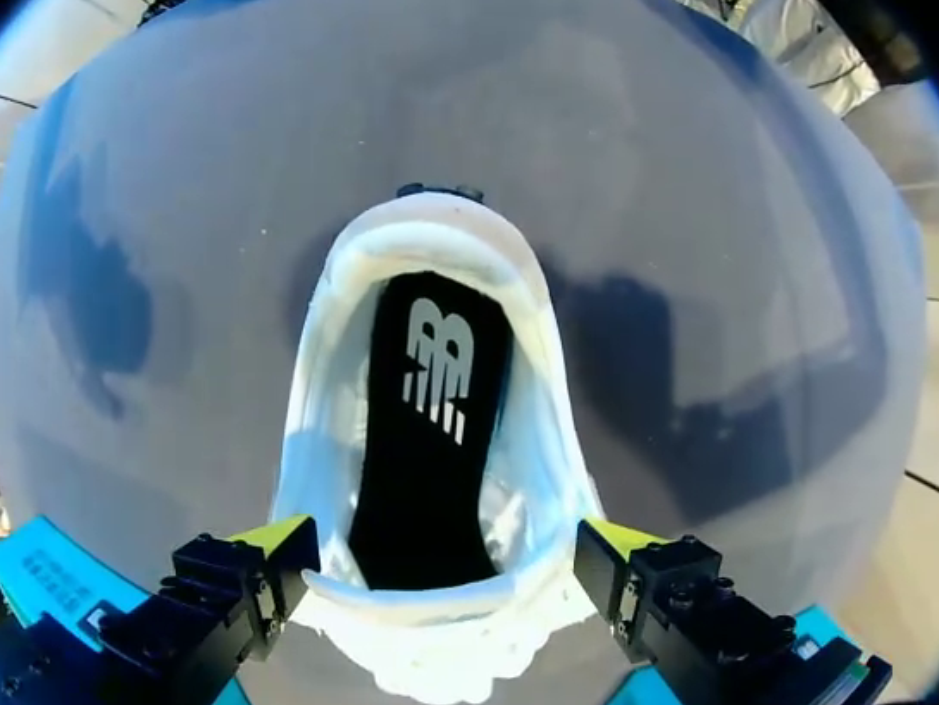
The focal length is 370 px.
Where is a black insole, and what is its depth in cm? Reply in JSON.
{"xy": [426, 428], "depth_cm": 15.4}
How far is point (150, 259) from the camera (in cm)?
18.2
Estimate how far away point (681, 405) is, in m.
0.194
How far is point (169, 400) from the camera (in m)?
0.199
